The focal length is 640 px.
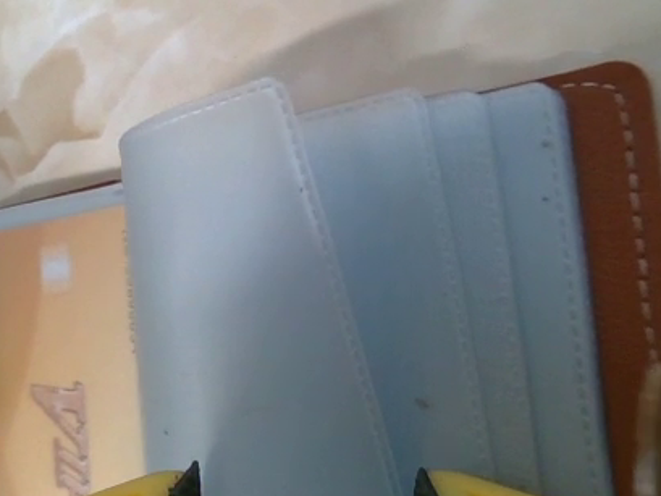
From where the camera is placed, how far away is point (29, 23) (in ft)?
0.533

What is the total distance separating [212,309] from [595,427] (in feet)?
0.199

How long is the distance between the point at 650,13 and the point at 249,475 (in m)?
0.091

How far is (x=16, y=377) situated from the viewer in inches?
5.42

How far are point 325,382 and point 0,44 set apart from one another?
136 mm

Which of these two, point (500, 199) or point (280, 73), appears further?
point (280, 73)

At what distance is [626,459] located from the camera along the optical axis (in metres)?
0.088

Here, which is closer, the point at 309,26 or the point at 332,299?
the point at 332,299

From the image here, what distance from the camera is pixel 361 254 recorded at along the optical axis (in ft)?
0.325

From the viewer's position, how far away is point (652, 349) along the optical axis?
0.087 m

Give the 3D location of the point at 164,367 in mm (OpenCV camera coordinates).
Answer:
(-30, 21, 112)

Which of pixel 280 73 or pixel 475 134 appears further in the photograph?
pixel 280 73

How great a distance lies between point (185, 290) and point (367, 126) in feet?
0.135

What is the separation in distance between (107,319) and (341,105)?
0.062 meters

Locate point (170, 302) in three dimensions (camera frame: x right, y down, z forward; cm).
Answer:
(-2.8, 1.0, 11.0)

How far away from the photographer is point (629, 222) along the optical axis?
0.089 m

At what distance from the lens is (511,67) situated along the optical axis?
100 mm

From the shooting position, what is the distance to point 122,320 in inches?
4.81

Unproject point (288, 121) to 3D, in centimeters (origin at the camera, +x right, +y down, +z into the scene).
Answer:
(-0.7, -2.0, 10.4)

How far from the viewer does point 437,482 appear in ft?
0.278

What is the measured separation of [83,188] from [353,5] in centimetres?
7.6
